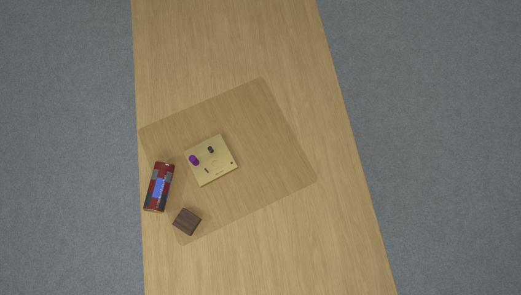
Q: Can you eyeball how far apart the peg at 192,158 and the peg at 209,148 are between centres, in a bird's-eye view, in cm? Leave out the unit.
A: 5.3
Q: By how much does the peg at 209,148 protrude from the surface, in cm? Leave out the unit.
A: 2.4
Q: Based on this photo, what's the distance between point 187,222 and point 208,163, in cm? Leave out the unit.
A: 16.4
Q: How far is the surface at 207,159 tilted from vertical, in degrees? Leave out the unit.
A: 90
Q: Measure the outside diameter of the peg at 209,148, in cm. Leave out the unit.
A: 1.3
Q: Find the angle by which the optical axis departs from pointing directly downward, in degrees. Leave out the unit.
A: 17
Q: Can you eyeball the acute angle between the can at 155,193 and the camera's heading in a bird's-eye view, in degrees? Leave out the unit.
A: 13
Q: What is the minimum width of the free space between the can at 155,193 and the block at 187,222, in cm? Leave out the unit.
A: 3.6
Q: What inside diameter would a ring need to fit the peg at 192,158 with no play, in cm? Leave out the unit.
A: 1.9
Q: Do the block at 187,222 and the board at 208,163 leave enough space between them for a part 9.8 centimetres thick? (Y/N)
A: N.
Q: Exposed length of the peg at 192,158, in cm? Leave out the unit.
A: 4.4
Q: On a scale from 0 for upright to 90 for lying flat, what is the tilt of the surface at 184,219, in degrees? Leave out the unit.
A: 90
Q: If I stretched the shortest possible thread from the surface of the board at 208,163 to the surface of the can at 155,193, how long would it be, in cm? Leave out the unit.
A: 3.4
